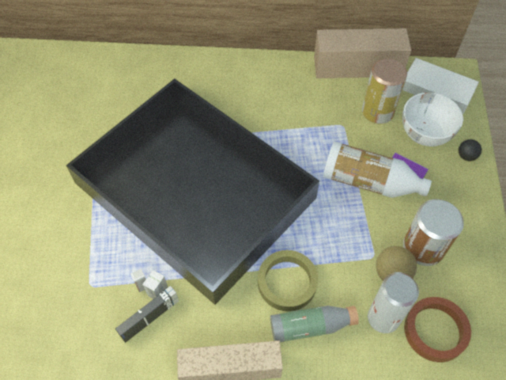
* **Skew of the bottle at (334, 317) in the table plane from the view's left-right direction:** 10°
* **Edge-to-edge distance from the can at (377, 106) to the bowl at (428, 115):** 0.6 in
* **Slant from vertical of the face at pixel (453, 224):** 90°
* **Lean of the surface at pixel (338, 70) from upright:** 0°
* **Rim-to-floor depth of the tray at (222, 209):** 2.2 in
